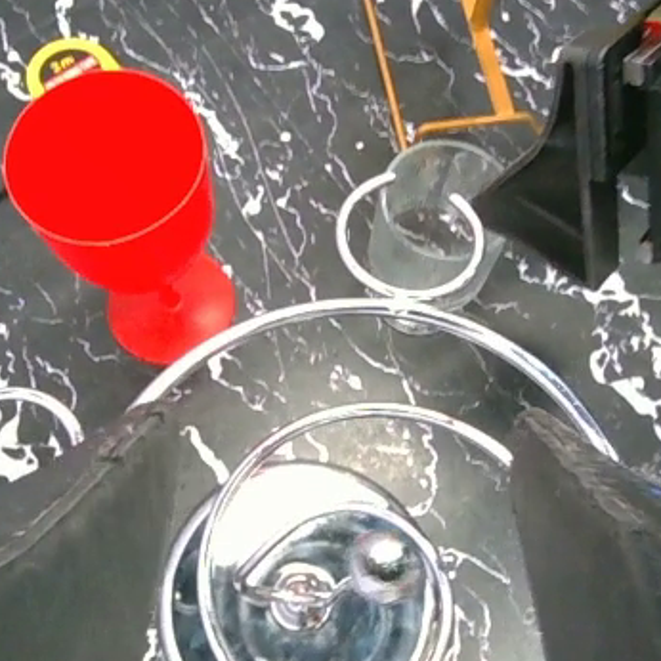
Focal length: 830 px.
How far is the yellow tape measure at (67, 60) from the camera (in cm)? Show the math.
True size ≈ 5.3 cm
Edges: (25, 76), (104, 48)
Size in the image = √((104 − 25)² + (76 − 48)²) = 84 px
Depth = focal length × true size ÷ size in the image = 830 × 5.3 ÷ 84 = 52.4 cm
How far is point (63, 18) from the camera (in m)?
0.57
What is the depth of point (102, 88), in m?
0.36
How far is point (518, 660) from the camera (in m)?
0.43
